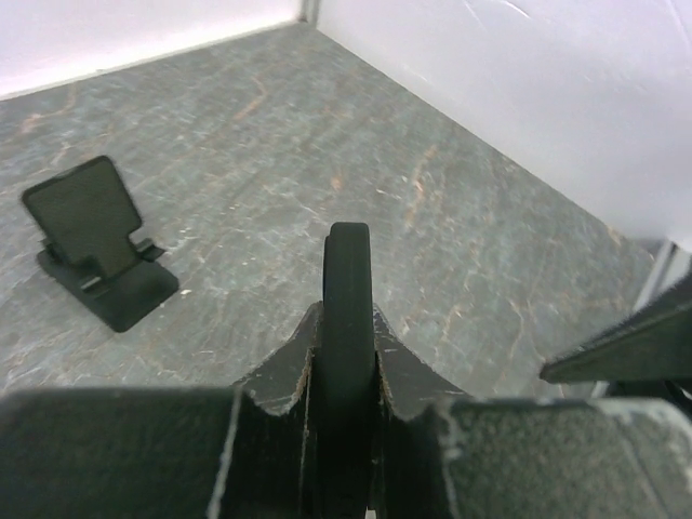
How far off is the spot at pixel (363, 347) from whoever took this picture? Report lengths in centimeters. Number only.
9.8
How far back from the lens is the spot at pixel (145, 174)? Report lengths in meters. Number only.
0.475
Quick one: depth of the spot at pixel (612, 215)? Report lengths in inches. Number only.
25.1
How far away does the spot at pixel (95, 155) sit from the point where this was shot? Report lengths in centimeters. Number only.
47.6
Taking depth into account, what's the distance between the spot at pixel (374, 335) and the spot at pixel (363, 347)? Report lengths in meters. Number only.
0.009
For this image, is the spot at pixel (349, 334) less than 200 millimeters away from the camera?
Yep.
